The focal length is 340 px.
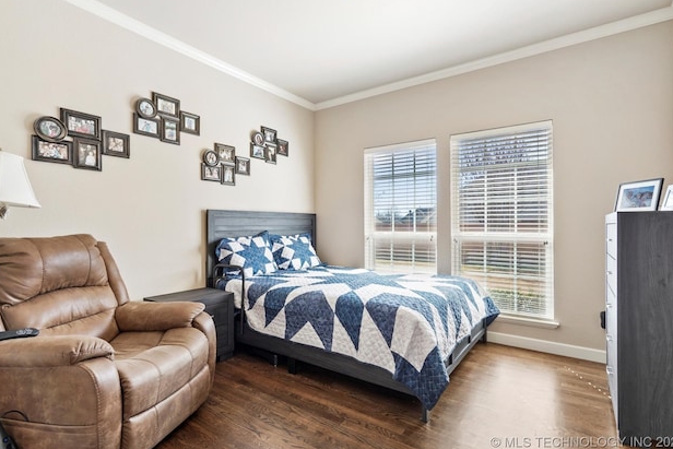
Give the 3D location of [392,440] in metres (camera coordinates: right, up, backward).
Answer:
(0.30, -1.16, -1.80)

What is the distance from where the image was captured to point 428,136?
3640 millimetres

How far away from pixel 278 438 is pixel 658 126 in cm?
344

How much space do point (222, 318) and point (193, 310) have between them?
74cm

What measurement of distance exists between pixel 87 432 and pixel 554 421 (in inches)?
94.1

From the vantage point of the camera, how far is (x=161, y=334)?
2.09 meters

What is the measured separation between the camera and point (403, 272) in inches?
151

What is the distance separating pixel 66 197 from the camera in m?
2.33

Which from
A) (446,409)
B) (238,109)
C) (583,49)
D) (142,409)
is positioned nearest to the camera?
(142,409)

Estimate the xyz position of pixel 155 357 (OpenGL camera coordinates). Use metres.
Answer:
(-0.93, -0.68, -1.73)

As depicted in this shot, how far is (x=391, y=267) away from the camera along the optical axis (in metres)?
3.98

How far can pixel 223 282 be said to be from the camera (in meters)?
3.11

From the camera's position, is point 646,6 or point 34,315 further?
point 646,6

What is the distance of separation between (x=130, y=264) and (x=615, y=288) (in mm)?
3286

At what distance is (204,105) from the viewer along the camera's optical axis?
10.6 feet

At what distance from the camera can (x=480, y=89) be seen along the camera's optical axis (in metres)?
3.31

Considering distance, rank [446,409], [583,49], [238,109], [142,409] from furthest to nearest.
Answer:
[238,109], [583,49], [446,409], [142,409]

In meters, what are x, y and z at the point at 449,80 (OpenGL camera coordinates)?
(1.18, 1.51, -3.49)

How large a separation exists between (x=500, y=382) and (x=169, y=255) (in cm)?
284

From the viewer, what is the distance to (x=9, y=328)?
5.72ft

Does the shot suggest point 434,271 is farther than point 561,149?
Yes

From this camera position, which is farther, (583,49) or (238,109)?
(238,109)

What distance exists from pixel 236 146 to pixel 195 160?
0.53 metres
